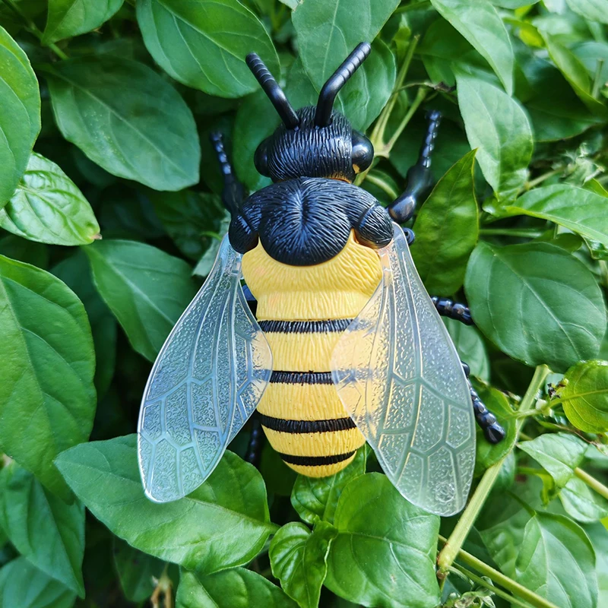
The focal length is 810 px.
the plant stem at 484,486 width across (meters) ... 0.004
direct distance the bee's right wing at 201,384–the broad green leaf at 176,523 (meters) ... 0.048
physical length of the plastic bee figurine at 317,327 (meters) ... 0.140
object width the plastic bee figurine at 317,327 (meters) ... 0.099
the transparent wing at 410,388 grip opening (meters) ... 0.040
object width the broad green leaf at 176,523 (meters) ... 0.042
